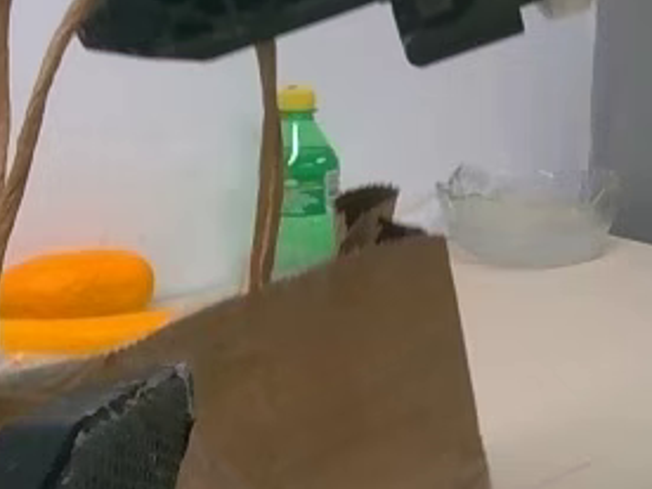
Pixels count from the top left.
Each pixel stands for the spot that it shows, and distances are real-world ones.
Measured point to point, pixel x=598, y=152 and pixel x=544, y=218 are 218 millimetres apart.
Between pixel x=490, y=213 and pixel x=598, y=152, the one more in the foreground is pixel x=490, y=213.
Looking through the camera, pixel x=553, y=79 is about 911 millimetres away.
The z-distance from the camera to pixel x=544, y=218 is 770 millimetres.
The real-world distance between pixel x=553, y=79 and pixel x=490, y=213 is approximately 207 millimetres.
